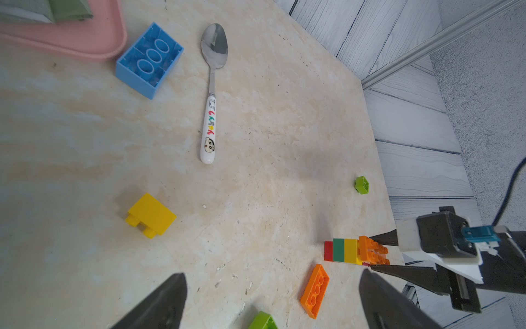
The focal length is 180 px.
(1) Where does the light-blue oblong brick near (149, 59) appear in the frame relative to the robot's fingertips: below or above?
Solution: above
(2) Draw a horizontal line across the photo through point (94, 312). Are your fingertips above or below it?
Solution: above
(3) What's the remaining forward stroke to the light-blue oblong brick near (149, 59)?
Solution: 0.138 m
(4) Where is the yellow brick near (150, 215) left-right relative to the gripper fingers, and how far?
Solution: left by 0.100 m
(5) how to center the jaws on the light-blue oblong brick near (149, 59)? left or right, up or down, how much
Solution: left by 0.112 m / up by 0.100 m
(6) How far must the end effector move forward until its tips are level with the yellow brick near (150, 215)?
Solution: 0.061 m
